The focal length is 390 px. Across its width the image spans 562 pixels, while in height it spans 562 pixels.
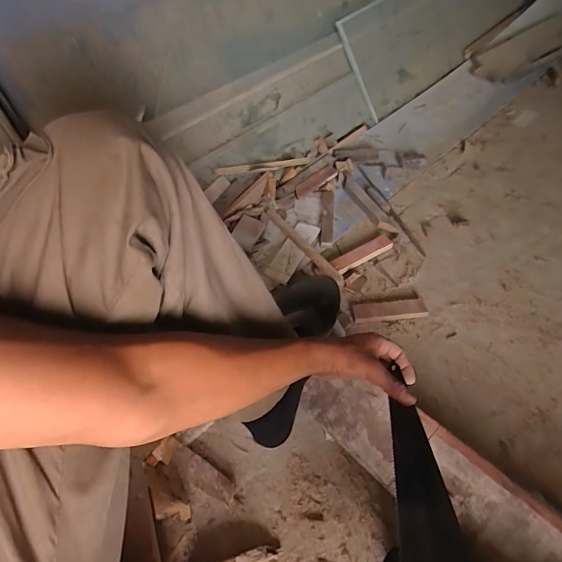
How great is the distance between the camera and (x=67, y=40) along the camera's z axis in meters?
0.760

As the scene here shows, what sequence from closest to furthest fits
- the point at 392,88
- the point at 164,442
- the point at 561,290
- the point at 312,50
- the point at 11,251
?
the point at 11,251
the point at 164,442
the point at 561,290
the point at 312,50
the point at 392,88

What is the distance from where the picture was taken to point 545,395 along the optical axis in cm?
69.3

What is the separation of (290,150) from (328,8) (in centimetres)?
40.2

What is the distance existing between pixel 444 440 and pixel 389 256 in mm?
436

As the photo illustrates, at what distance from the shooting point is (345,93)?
1.104 m

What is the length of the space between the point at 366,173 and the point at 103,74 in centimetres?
67.0

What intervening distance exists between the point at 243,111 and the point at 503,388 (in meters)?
0.837

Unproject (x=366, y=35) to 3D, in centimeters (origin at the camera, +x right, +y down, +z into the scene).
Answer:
(25.2, -72.8, 114.3)

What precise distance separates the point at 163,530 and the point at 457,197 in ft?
3.137

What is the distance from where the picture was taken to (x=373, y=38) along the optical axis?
115.9 cm

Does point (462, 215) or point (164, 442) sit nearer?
point (164, 442)

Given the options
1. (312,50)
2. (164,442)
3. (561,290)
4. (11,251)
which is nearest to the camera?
(11,251)

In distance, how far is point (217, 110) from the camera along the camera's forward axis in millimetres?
929

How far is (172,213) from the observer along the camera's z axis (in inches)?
12.18

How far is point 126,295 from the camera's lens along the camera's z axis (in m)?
0.296

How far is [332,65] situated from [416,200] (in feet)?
1.508

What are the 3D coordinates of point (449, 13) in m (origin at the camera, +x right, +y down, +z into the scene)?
(0.571, -0.908, 1.312)

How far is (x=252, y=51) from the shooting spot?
93.6 centimetres

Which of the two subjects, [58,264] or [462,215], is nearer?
[58,264]

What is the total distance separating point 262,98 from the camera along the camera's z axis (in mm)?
990

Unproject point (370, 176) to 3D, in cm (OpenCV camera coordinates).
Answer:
(24.2, -28.2, 104.3)

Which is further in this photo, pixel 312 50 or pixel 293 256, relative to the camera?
pixel 312 50
